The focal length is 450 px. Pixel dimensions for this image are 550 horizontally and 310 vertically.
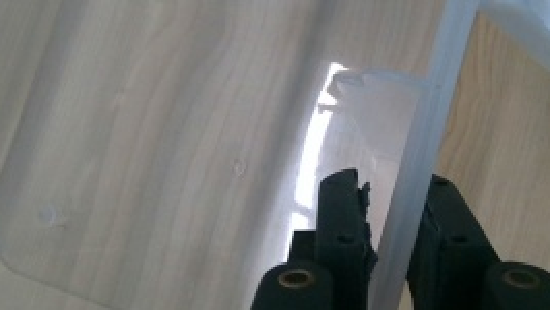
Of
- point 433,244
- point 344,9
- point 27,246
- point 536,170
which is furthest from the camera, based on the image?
point 27,246

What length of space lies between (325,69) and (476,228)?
126 mm

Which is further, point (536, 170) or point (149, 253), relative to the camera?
point (149, 253)

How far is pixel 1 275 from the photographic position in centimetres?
21.9

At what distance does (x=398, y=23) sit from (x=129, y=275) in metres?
0.158

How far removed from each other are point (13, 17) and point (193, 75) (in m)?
0.100

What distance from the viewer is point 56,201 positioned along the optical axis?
0.713ft

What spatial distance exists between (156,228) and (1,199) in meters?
0.080

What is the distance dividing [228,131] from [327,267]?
0.424 ft

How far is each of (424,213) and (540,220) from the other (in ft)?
0.346

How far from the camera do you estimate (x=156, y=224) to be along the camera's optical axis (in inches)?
7.96

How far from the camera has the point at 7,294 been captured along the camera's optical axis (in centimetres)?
21.7

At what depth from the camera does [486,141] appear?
6.71 inches

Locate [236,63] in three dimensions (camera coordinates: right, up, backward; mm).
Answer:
(-16, 40, -204)

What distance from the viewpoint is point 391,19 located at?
189 millimetres

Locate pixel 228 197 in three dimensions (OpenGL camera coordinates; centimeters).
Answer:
(-1.9, -1.8, -19.5)

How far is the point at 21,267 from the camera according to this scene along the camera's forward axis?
0.217 meters

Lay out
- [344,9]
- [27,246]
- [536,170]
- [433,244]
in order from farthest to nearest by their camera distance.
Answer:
[27,246] → [344,9] → [536,170] → [433,244]

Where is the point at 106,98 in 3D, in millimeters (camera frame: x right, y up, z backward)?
(-76, 25, -218)

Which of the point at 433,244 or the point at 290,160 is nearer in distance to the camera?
the point at 433,244

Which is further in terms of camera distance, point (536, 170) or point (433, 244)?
point (536, 170)

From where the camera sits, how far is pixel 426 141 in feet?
0.276

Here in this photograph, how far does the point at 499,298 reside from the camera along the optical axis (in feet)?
0.205
